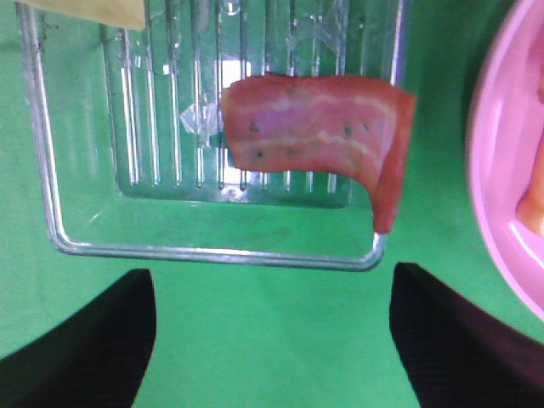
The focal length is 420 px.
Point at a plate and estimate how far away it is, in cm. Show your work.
Location: (507, 110)
Edge pixels: (505, 20), (505, 279)
Size in pixels = 279 - 20 = 259 px
Actual size ≈ 10.5 cm
Distance = focal length * actual size / size in pixels = 420 * 10.5 / 259 = 17.0 cm
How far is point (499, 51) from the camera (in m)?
0.16
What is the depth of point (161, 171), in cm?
20.9
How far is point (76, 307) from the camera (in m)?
0.24
